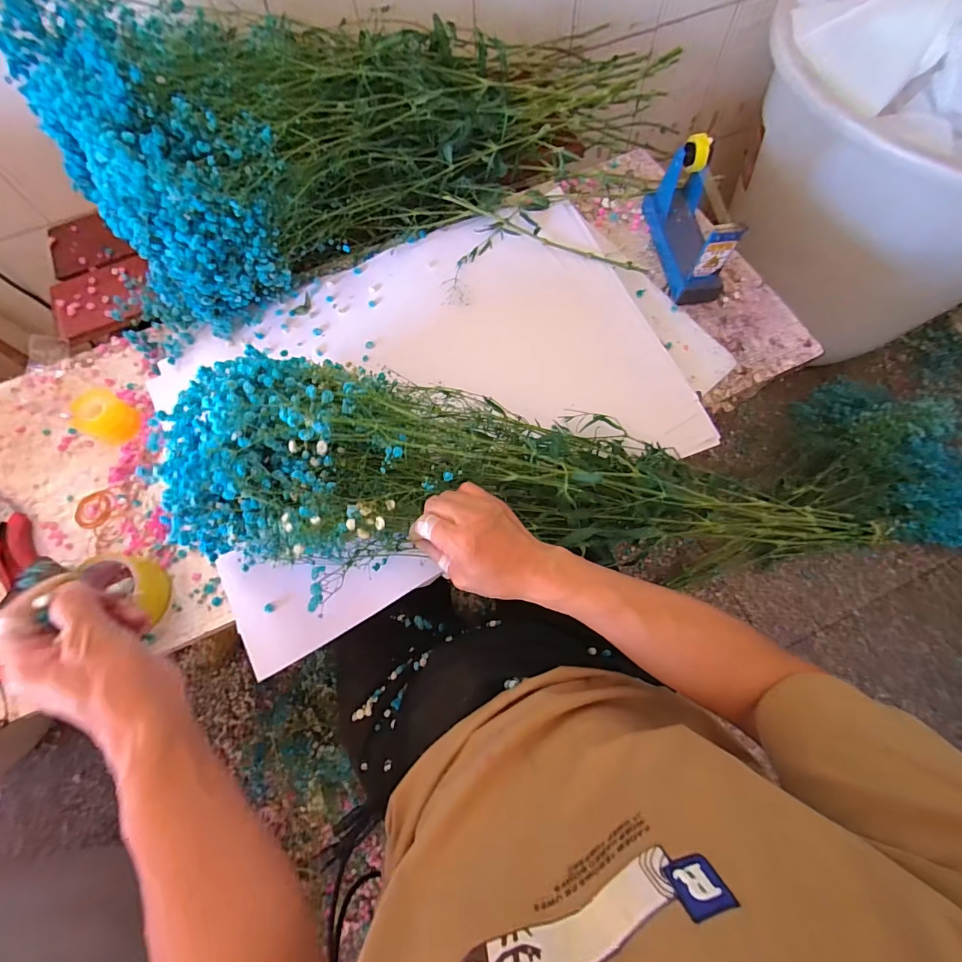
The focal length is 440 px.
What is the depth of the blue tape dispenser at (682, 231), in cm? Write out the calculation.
Edges: (673, 155), (718, 296)
Real size ≈ 20.9 cm
Size in pixels = √((718 − 673)² + (296 − 155)²) = 148 px
Depth = focal length × real size / size in pixels = 440 × 20.9 / 148 = 62.1 cm
